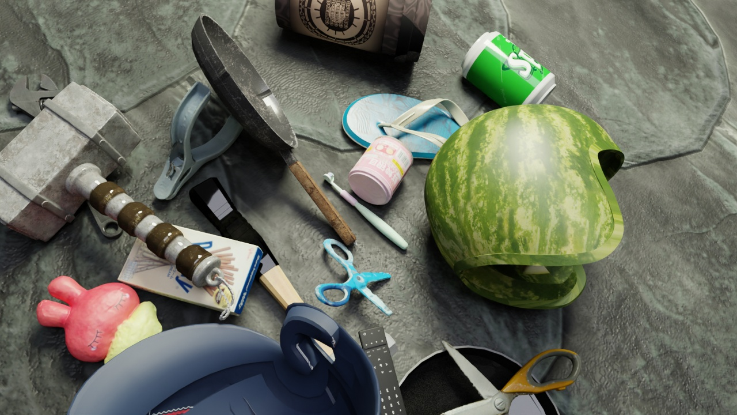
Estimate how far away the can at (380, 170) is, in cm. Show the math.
Edge pixels: (398, 139), (362, 199)
Physical span ~ 9.8 cm
Span in pixels = sqrt((398 - 362)**2 + (199 - 139)**2) = 70 px
Focal length ~ 530 px
Depth = focal length * physical span / span in pixels = 530 * 9.8 / 70 = 74.2 cm
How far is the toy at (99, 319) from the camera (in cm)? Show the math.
Edge pixels: (36, 312), (162, 328)
Physical span ~ 14.2 cm
Span in pixels = sqrt((162 - 36)**2 + (328 - 312)**2) = 127 px
Depth = focal length * physical span / span in pixels = 530 * 14.2 / 127 = 59.3 cm
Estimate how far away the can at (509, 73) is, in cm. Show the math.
Edge pixels: (470, 46), (542, 101)
Physical span ~ 14.7 cm
Span in pixels = sqrt((542 - 470)**2 + (101 - 46)**2) = 91 px
Depth = focal length * physical span / span in pixels = 530 * 14.7 / 91 = 85.6 cm
